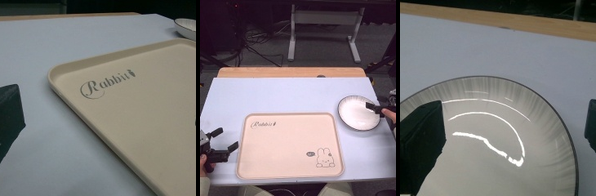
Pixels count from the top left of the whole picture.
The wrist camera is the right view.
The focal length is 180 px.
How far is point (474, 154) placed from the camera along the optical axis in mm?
169

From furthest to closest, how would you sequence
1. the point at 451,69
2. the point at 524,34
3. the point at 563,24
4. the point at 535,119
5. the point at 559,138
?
the point at 563,24 > the point at 524,34 > the point at 451,69 > the point at 535,119 > the point at 559,138

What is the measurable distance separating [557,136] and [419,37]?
12.81 inches

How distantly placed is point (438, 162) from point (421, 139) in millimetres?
110

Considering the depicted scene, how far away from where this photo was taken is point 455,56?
289 millimetres

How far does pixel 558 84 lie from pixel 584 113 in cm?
4.8

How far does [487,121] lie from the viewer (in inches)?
7.48

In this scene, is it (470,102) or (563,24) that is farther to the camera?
(563,24)

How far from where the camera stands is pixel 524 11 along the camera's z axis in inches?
70.69

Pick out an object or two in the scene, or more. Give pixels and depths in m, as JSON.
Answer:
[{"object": "plate", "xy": [490, 143], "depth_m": 0.174}]

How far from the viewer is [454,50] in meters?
0.301

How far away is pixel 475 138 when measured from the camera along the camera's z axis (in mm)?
180

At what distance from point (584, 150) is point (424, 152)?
14.1 centimetres

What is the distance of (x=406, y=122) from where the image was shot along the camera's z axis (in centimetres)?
7.3

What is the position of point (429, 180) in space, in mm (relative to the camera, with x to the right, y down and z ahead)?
(-60, 73, 157)

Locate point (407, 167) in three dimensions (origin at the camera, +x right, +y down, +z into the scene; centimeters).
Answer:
(-3.2, 2.5, 6.3)

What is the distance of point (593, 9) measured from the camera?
1419mm

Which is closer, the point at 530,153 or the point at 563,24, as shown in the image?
the point at 530,153
